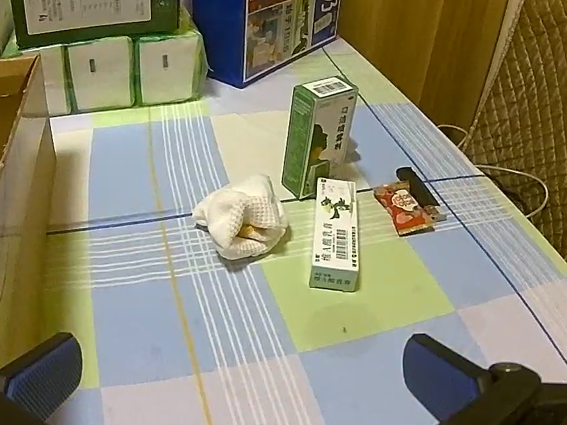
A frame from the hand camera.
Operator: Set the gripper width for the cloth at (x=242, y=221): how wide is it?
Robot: about 71 mm
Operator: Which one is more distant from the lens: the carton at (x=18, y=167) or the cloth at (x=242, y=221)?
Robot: the cloth
